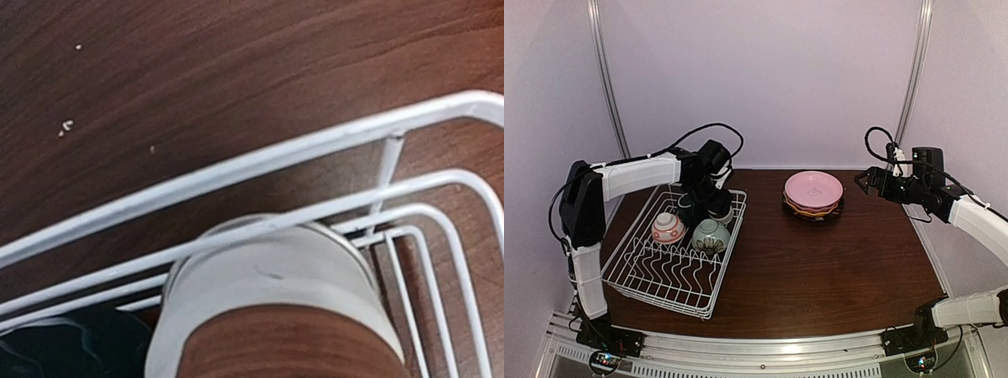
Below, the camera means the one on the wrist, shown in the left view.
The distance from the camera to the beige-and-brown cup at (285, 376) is 67 mm.
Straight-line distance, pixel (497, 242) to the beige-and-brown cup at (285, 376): 153 mm.
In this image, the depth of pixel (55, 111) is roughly 226 mm.
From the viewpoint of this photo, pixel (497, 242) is 176 mm away.
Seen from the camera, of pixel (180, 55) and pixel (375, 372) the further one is pixel (180, 55).
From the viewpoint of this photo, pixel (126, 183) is 211 mm away.
